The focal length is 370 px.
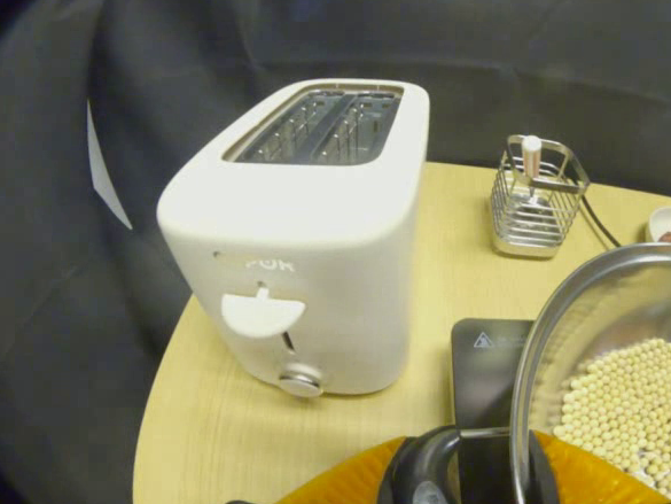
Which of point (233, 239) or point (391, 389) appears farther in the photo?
point (391, 389)

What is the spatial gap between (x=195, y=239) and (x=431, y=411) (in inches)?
7.45

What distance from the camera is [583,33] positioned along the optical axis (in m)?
0.306

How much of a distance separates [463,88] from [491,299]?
30.3 cm

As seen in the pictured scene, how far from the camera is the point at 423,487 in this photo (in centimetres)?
10.1

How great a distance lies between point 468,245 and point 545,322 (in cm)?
21.3

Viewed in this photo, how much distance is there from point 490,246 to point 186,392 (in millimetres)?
316

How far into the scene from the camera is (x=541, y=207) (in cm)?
29.2

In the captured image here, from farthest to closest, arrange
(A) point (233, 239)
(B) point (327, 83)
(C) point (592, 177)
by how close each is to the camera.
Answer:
(C) point (592, 177) → (B) point (327, 83) → (A) point (233, 239)

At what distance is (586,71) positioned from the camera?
34.4 centimetres

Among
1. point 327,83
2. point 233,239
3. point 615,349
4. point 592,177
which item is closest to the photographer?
point 233,239

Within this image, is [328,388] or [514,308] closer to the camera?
[328,388]

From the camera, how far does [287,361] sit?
206 mm

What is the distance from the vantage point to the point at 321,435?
0.214 m

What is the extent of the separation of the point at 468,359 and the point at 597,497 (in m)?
0.135

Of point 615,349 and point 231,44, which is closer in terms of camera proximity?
point 615,349

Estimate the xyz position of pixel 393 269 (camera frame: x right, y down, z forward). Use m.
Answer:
(0.025, 0.008, 0.154)

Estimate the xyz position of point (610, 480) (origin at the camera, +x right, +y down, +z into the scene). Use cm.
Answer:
(7.6, 8.5, 6.9)

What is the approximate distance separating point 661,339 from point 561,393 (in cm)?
10.7

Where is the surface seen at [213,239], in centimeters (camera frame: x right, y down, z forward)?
(-4.9, -0.6, 14.1)

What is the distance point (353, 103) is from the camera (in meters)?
0.241

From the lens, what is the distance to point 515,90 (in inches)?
15.27

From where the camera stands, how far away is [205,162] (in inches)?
6.53
